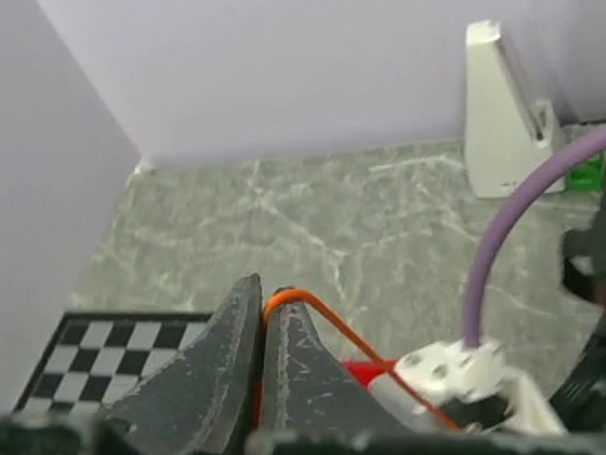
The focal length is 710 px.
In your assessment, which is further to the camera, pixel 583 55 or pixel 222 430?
pixel 583 55

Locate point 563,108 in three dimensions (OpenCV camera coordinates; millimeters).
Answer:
(327, -150, 892)

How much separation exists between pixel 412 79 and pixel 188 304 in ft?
1.317

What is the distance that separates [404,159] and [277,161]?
189 mm

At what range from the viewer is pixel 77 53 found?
3.268 feet

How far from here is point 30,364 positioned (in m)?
0.899

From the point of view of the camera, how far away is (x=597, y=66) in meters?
0.837

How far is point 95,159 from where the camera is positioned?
3.393ft

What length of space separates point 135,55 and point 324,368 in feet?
3.102

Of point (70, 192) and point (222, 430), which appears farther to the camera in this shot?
point (70, 192)

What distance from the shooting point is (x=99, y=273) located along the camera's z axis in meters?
0.979

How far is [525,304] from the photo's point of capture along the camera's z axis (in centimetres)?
71.9

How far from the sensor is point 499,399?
0.284 m

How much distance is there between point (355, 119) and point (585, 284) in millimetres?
683

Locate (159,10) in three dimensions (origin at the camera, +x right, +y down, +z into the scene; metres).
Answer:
(-0.186, -0.281, 0.912)

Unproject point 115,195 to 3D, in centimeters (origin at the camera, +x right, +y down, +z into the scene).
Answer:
(-28.2, -4.8, 107.0)

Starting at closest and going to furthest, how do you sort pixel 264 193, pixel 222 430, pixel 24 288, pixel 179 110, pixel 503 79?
pixel 222 430 → pixel 503 79 → pixel 24 288 → pixel 264 193 → pixel 179 110

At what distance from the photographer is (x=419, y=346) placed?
729 mm

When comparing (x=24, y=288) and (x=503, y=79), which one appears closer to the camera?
(x=503, y=79)

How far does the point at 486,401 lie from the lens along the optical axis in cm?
28.0

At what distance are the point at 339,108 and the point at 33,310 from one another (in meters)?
0.481

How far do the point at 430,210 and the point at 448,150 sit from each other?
10.4 centimetres

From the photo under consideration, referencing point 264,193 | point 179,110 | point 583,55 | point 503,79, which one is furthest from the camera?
point 179,110
